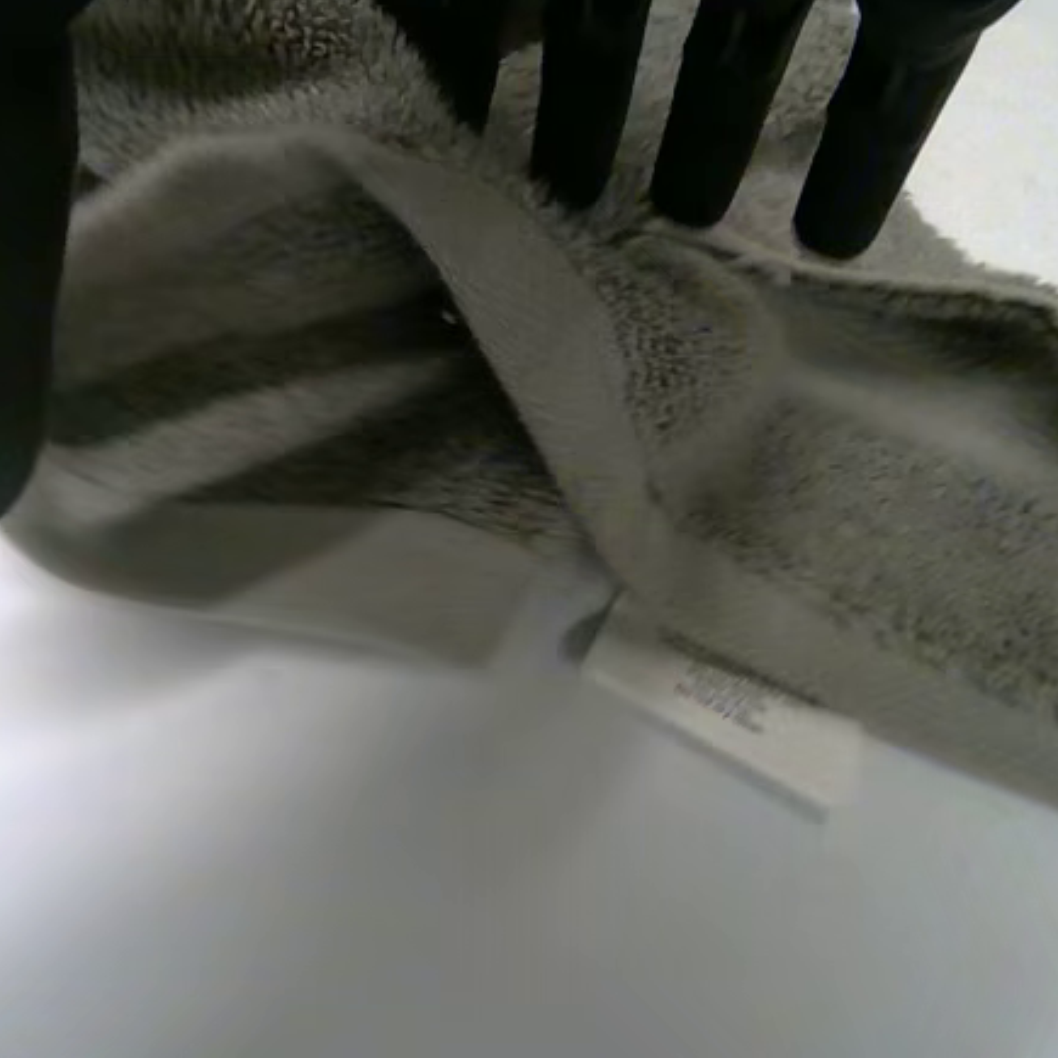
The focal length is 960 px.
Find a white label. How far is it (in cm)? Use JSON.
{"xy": [798, 747], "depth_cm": 16.3}
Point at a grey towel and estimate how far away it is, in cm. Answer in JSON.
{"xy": [864, 480], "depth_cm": 16.6}
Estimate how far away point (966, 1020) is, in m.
0.140
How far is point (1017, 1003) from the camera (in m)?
0.143
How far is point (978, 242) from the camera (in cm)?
25.8
